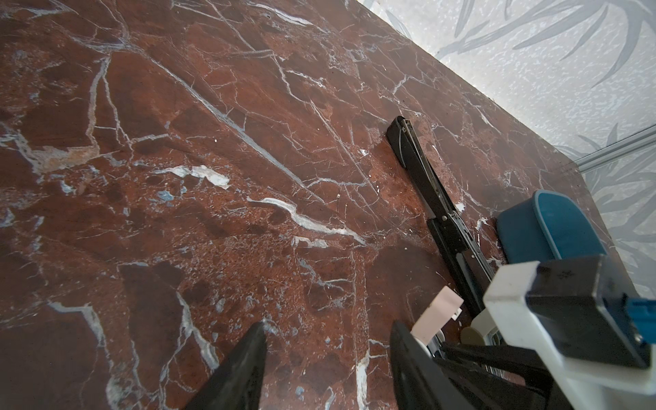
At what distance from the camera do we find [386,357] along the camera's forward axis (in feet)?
0.68

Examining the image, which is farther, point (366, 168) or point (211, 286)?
point (366, 168)

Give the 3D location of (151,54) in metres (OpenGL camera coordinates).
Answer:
(-0.170, 0.135, -0.222)

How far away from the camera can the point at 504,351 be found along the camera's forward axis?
0.17 m

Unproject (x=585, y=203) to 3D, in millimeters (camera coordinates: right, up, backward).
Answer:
(677, 2, -602)

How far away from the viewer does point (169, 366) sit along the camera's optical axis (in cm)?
14.5

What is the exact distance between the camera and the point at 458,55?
554 mm

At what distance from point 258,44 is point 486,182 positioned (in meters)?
0.42

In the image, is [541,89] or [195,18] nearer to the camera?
[195,18]

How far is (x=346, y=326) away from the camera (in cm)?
20.3

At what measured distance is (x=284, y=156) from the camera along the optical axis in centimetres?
24.4

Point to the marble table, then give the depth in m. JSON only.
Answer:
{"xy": [178, 142], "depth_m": 0.201}

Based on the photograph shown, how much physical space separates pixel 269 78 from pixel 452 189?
30.1cm

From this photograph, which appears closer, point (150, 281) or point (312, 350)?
point (150, 281)

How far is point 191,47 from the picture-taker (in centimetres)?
24.6

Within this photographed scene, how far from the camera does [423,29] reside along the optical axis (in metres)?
0.52

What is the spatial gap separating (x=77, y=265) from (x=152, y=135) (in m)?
0.10

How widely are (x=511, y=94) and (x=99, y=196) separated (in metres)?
0.83
